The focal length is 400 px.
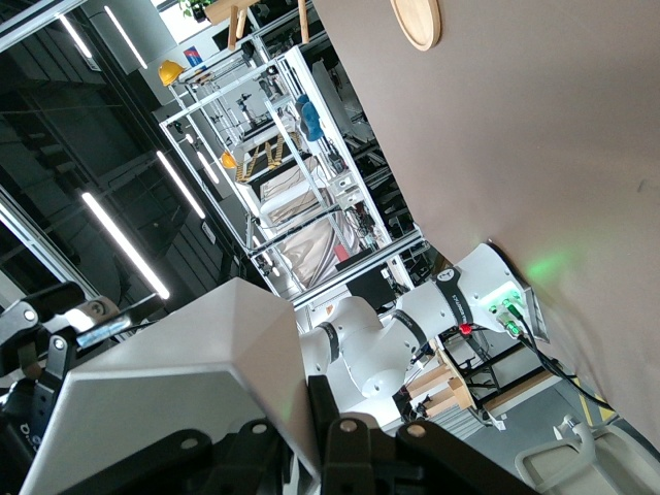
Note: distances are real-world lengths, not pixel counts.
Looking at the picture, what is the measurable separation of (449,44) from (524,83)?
17.6cm

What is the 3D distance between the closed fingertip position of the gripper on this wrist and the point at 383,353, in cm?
70.6

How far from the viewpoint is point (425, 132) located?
920mm

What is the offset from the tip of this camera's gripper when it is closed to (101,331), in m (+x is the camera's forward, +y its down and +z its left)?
(0.138, 0.003, 0.165)

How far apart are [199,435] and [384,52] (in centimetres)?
93.8

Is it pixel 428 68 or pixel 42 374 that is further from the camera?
pixel 428 68

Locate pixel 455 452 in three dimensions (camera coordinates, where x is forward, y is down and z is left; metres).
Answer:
(0.103, 0.053, -0.032)

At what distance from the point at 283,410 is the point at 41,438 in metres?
0.27

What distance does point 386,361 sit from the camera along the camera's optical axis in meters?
0.83

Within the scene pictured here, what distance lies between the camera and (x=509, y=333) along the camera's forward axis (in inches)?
35.00

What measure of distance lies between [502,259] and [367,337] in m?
0.33

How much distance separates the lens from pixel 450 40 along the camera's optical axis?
1.962 ft

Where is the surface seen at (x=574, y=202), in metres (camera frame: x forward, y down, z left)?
(0.512, -0.060, -0.313)

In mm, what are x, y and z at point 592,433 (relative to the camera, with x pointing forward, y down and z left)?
(1505, 703, -989)

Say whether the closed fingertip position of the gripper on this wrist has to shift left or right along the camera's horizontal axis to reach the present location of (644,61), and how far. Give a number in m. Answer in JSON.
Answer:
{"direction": "right", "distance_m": 0.266}

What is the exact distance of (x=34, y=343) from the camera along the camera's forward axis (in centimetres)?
30.4

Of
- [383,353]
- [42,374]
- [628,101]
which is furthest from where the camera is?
[383,353]

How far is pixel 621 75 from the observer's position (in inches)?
13.77

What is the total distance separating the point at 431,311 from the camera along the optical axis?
34.54 inches

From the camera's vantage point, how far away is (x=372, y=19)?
856 millimetres

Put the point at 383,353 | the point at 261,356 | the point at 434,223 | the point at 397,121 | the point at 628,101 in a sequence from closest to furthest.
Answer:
the point at 261,356, the point at 628,101, the point at 383,353, the point at 397,121, the point at 434,223

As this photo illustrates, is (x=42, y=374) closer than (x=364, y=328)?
Yes

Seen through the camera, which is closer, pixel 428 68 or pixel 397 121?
pixel 428 68

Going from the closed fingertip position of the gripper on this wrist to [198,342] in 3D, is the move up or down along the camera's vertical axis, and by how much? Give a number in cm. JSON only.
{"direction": "up", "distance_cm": 2.5}

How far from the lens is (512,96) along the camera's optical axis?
52.3cm

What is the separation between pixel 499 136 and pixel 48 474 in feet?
2.10

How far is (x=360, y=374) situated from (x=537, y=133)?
0.55 metres
